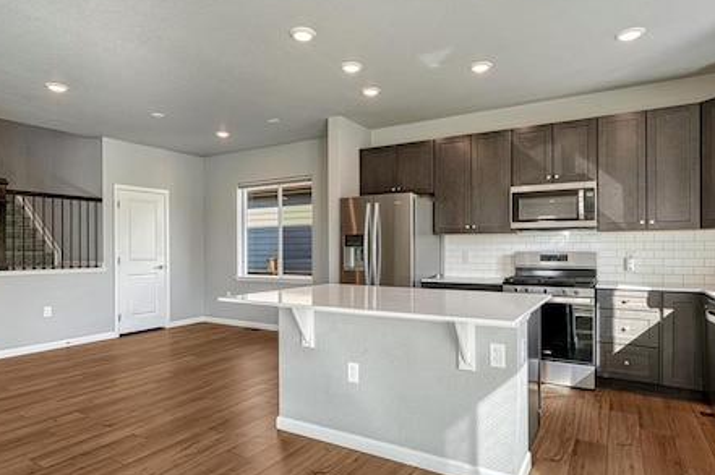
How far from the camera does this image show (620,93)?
4078mm

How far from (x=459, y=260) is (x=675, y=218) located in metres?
2.04

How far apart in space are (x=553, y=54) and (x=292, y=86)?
220 cm

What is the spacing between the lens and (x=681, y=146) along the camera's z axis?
359 cm

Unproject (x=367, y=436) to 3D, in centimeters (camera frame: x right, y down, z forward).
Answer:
(6, 119, 259)

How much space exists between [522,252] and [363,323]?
2.53m

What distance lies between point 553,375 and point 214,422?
2.86 m

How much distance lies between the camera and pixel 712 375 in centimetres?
305

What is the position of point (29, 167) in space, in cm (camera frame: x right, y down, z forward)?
(-545, -116, 744)

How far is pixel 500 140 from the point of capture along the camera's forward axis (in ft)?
14.3

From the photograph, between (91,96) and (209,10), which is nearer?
(209,10)

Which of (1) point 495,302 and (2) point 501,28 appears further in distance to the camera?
(2) point 501,28

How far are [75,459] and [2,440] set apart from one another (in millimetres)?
706

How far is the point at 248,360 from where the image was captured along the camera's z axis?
4729 mm

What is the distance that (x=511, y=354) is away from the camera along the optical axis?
2.17 metres

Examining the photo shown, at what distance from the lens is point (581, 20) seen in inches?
111

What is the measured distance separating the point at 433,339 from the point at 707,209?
275 cm

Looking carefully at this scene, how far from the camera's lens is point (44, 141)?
7.26 m

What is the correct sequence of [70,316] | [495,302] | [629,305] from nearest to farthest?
[495,302]
[629,305]
[70,316]

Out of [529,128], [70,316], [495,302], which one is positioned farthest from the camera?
[70,316]

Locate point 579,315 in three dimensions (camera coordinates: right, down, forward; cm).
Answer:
(191, 67, 370)

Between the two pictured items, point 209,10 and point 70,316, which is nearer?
point 209,10

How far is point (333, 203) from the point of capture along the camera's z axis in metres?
4.93
